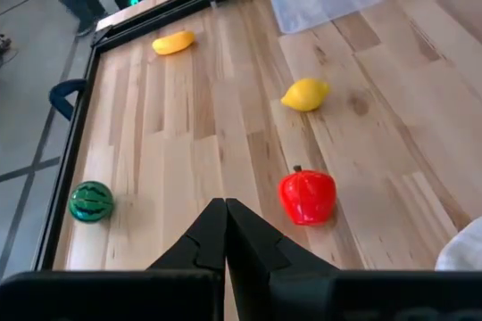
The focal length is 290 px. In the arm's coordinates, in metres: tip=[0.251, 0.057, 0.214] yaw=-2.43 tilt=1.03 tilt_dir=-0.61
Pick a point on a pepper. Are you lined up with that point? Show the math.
Pepper: pixel (306, 196)
Where the gripper would land, going straight down: (304, 310)
Offset right in the picture ≈ 0.026 m
Offset up in the picture ≈ 0.098 m
Picture right, in the arm's axes = (cos(yaw), sin(yaw)) = (cos(-2.43), sin(-2.43)) = (-0.757, -0.653)
Picture up, in the arm's axes = (-sin(yaw), cos(yaw)) = (0.653, -0.757)
Move = offset right × picture right + offset up × picture up = 0.026 × (-0.757, -0.653) + 0.098 × (0.653, -0.757) = (0.044, -0.091) m
Target = tip + move = (0.251, 0.057) + (0.044, -0.091) = (0.295, -0.034) m
Distance to move = √(0.044² + (-0.091)²) = 0.101 m
Lined up (within 0.02 m)? 0.101 ≥ 0.02, so no
